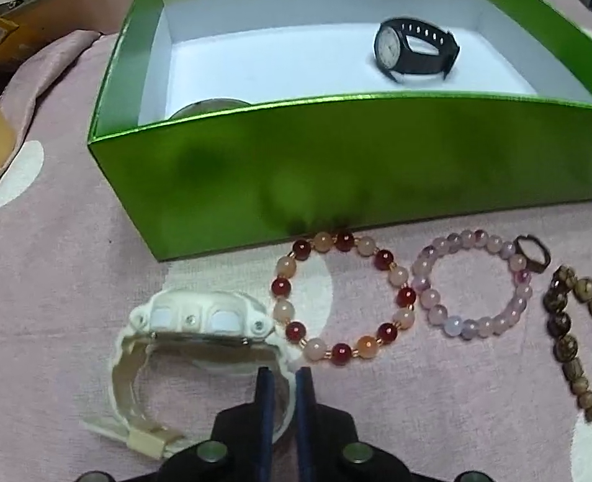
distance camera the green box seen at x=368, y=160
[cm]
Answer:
13.2 centimetres.
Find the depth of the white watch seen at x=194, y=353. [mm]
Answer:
141 millimetres.
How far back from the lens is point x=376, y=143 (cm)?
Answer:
12.6 centimetres.
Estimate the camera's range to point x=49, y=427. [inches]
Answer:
4.8 inches.
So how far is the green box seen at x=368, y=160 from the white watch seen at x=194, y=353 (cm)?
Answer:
9.8 centimetres.
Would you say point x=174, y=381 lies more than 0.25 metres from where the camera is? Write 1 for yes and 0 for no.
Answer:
0
